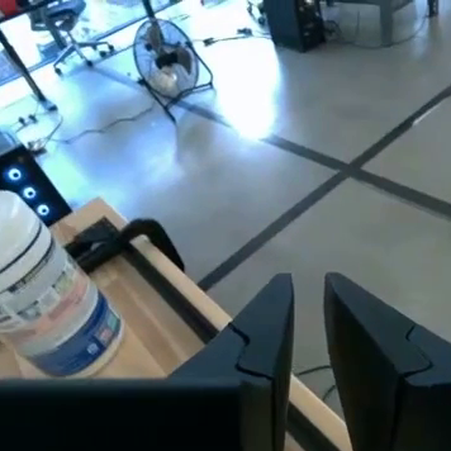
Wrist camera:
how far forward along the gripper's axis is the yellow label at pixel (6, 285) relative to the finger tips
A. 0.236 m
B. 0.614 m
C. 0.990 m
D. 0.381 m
A
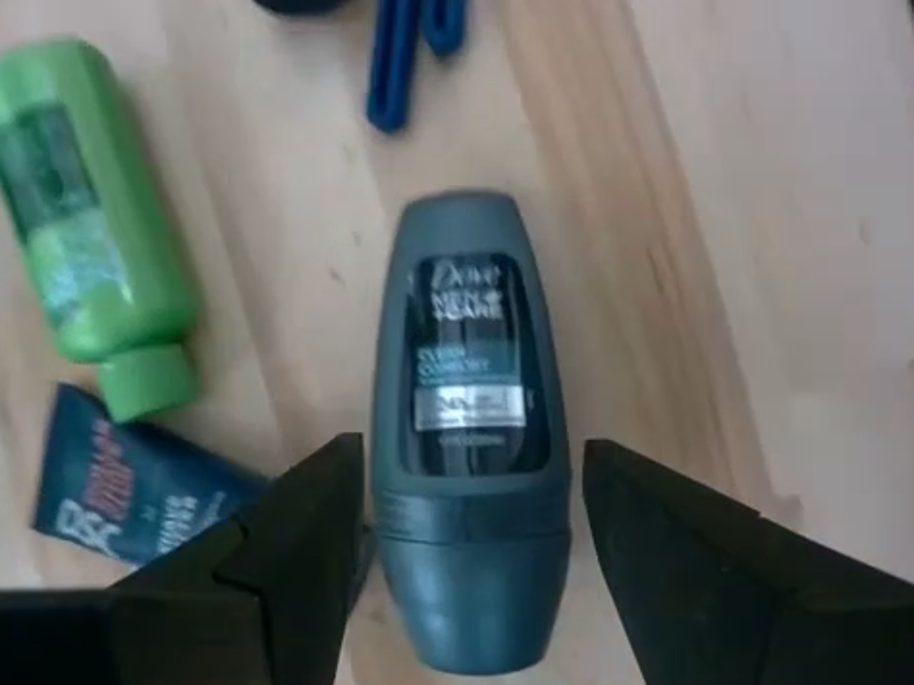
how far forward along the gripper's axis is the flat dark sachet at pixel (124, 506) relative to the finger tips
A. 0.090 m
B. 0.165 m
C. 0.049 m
C
